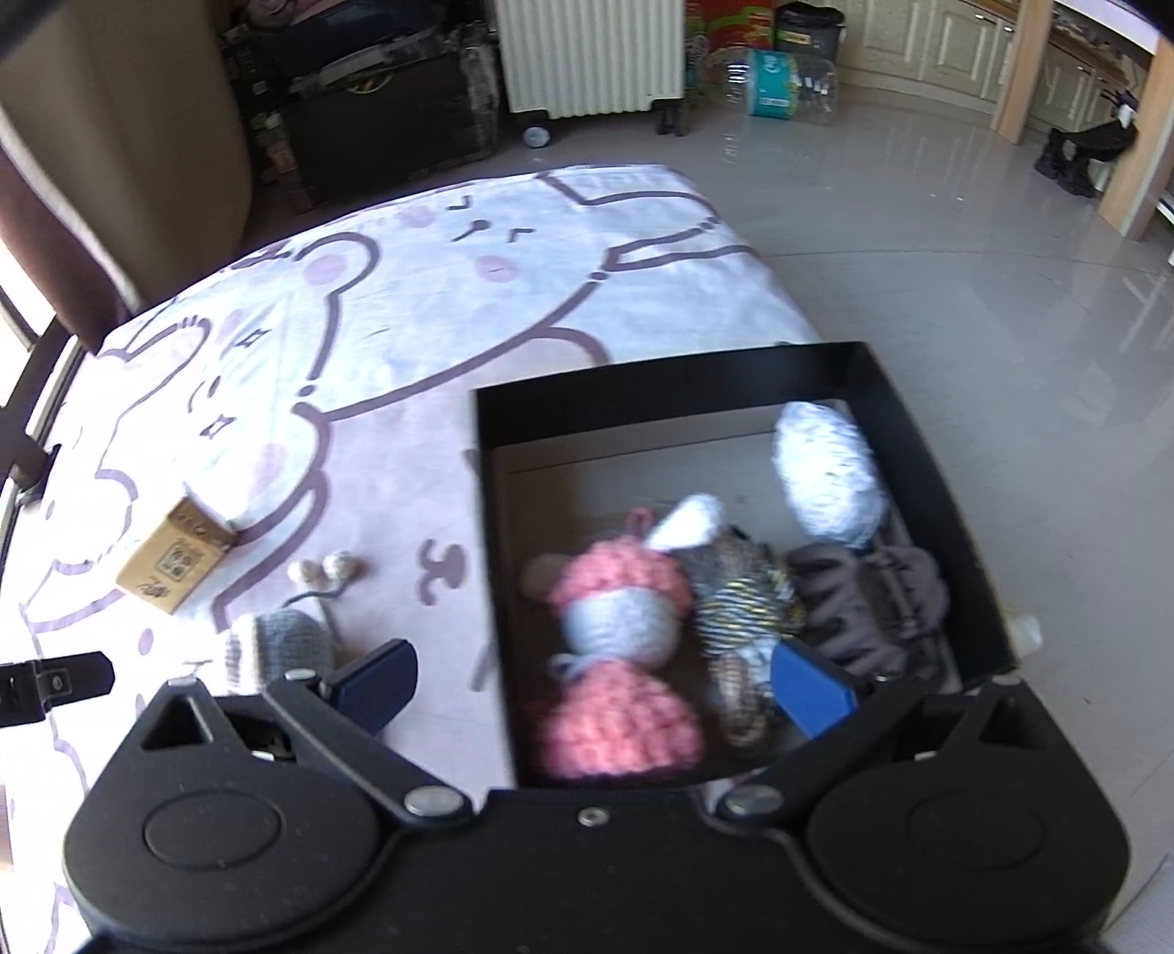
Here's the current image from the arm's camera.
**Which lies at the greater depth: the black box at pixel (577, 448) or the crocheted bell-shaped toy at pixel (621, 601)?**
The black box

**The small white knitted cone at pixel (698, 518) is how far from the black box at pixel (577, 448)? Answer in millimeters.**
97 mm

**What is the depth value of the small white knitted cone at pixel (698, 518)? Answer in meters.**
0.206 m

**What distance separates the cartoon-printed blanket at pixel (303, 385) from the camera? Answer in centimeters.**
34.2 cm

